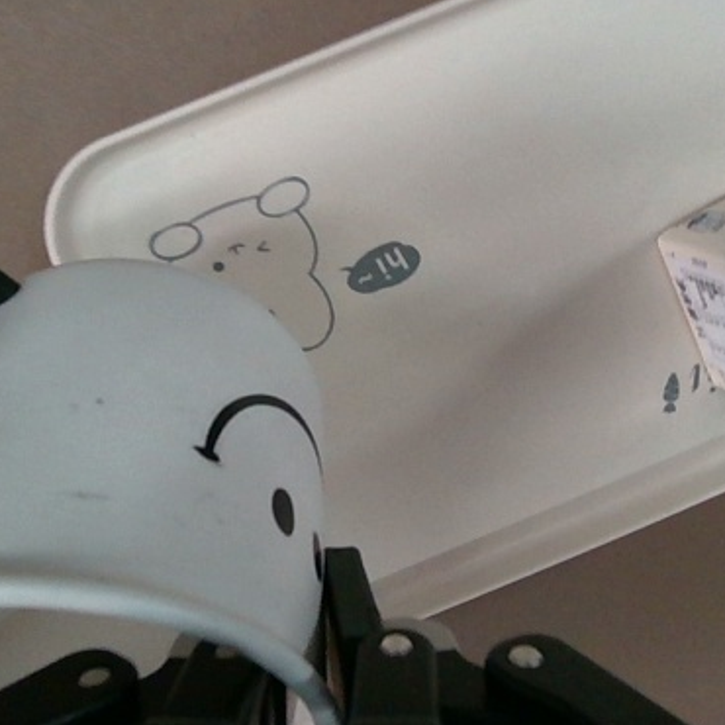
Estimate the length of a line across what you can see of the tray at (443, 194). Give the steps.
Real span: about 22.2 cm
Edge pixels: (430, 8), (640, 525)
Span in pixels = sqrt((640 - 430)^2 + (525 - 8)^2) = 558 px
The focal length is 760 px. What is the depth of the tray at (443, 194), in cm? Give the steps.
Depth = focal length * real span / span in pixels = 760 * 22.2 / 558 = 30.2 cm
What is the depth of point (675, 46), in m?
0.275
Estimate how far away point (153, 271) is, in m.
0.155
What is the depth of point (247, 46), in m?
0.259
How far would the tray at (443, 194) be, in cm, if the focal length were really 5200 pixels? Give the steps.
Depth = focal length * real span / span in pixels = 5200 * 22.2 / 558 = 206.9 cm
